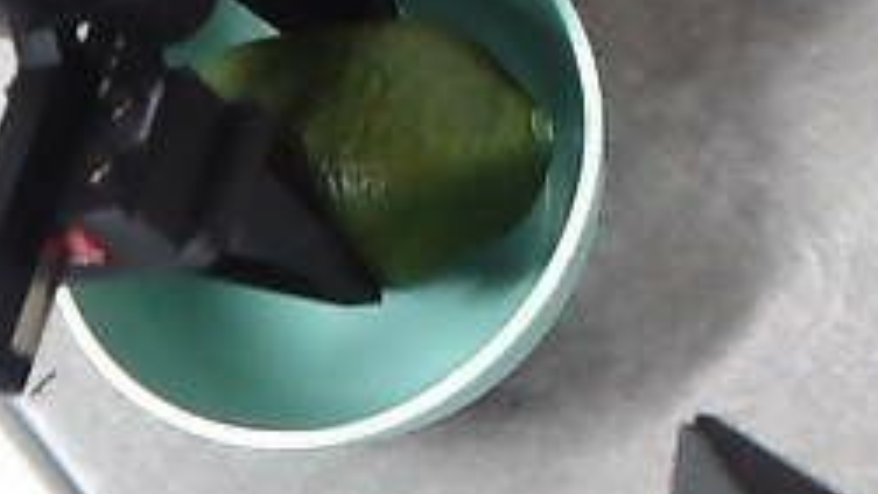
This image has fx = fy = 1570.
i need the depth for the dull green avocado
Report lengths in inches. Just the number. 11.8
The dull green avocado — how wide is it in reality? Report lengths in inches. Just the number. 2.1
